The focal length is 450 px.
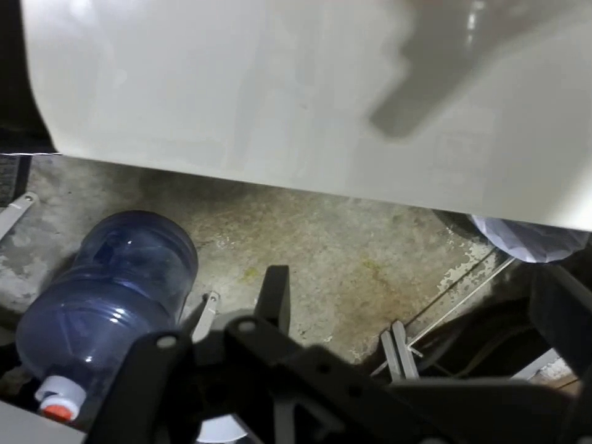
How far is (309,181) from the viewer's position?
183mm

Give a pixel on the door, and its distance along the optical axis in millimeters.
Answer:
(300,93), 154 millimeters

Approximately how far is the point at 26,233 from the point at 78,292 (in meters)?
0.442

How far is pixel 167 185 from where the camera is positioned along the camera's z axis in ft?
3.464

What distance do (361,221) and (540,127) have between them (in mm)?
913

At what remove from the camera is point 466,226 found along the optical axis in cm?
106.8

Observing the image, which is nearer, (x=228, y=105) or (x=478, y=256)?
(x=228, y=105)

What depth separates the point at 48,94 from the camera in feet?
0.534

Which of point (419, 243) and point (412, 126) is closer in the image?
point (412, 126)

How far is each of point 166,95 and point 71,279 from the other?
78.0 cm

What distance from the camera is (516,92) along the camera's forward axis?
0.490 ft

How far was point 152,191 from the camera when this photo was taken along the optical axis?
106.5 centimetres

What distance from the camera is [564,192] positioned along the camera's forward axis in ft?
0.588

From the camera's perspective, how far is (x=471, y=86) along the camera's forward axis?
148 mm

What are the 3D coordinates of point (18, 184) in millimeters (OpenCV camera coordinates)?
(-613, -83, 1054)

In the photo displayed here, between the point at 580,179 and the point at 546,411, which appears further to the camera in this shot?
the point at 580,179

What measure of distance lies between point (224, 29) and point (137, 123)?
4.9 centimetres

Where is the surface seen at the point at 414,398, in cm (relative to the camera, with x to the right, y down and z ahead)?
(2.3, 3.5, 8.7)
